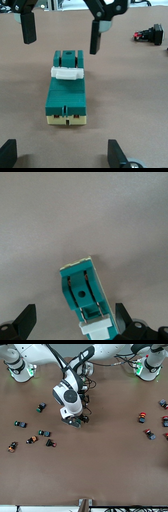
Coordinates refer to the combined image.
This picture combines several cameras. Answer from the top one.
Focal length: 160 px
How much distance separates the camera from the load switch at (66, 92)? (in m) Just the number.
0.177

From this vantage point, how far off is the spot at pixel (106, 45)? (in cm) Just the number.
36.5

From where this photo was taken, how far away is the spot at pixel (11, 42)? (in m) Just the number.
0.385

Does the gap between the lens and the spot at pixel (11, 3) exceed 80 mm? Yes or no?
Yes

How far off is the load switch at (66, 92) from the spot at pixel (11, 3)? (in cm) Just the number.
13.5

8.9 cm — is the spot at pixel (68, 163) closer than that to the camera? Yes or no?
No

